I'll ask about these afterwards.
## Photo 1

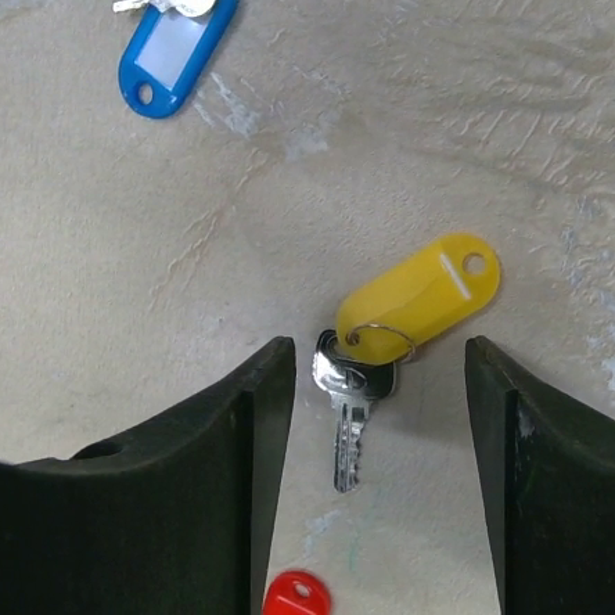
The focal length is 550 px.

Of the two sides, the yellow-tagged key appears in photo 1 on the right.
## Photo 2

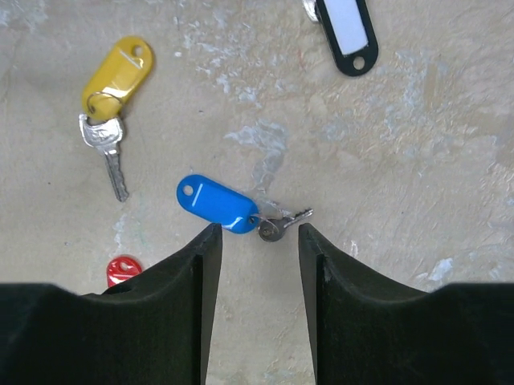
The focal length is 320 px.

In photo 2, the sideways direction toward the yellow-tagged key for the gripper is left.
